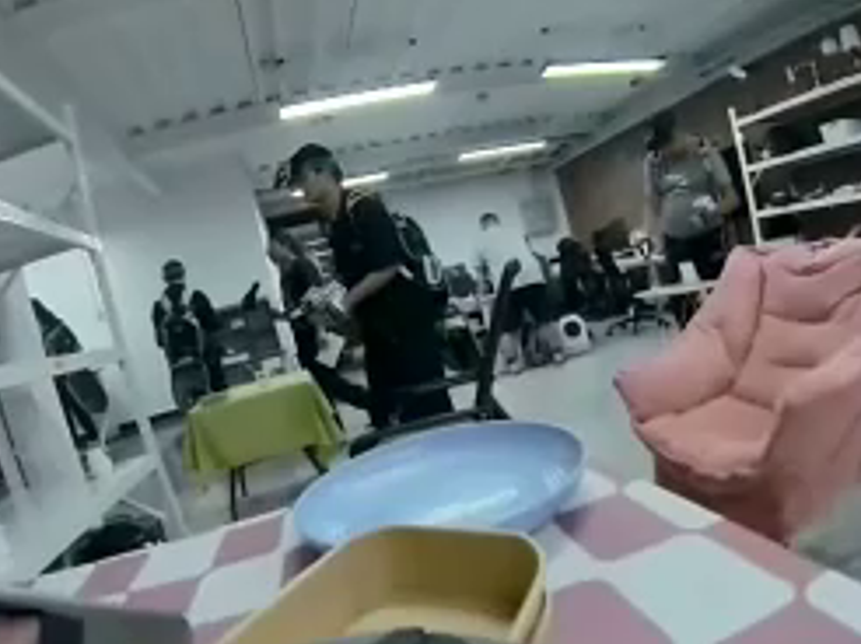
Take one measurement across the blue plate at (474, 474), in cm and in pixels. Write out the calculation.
Physical span ≈ 24.7 cm
Edges: (303, 494), (579, 470)
Apparent span = √((579 − 303)² + (494 − 470)²) = 277 px
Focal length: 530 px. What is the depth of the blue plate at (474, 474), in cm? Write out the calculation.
Distance = focal length × physical span / apparent span = 530 × 24.7 / 277 = 47.3 cm
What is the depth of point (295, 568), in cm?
39.9
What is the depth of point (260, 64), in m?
3.417
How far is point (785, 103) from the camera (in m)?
3.626
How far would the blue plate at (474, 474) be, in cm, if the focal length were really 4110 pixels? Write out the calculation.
Distance = focal length × physical span / apparent span = 4110 × 24.7 / 277 = 366.5 cm
